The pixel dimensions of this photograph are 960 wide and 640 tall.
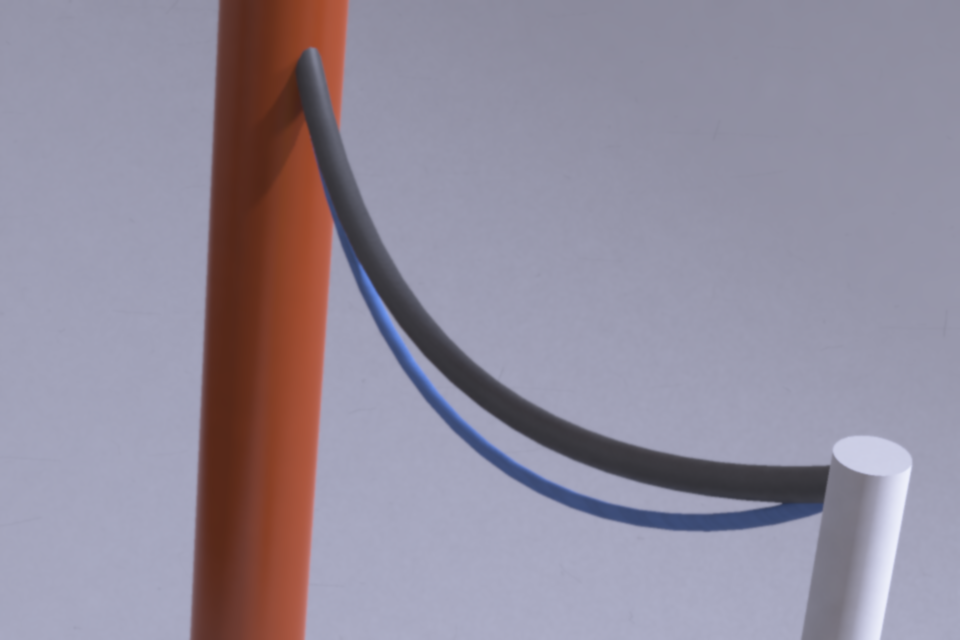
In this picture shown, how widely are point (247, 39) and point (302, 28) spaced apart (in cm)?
1.2

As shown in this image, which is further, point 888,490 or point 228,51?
point 228,51

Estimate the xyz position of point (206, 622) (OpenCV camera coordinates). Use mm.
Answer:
(-66, 73, 657)

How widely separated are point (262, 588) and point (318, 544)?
0.207 metres

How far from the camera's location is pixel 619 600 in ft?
2.761

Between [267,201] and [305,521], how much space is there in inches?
3.45

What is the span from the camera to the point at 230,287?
614 millimetres

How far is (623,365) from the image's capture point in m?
0.980

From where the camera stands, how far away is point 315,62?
1.927ft

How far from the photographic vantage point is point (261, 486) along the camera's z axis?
635 mm

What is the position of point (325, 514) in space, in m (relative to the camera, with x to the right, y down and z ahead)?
(-0.049, 0.062, 0.872)

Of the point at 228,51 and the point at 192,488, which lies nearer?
the point at 228,51

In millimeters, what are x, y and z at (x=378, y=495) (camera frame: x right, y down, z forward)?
(-33, 57, 885)

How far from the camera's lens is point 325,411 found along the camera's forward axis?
0.931 metres

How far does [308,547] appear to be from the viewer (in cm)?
65.5

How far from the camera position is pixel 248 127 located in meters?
0.595

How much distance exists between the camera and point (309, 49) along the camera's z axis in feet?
1.926

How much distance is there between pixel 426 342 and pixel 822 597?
140 millimetres

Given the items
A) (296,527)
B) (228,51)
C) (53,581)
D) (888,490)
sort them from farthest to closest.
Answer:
(53,581), (296,527), (228,51), (888,490)

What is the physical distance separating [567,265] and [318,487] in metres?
0.199

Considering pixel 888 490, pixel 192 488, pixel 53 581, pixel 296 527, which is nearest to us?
pixel 888 490

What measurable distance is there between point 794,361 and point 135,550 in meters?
0.274
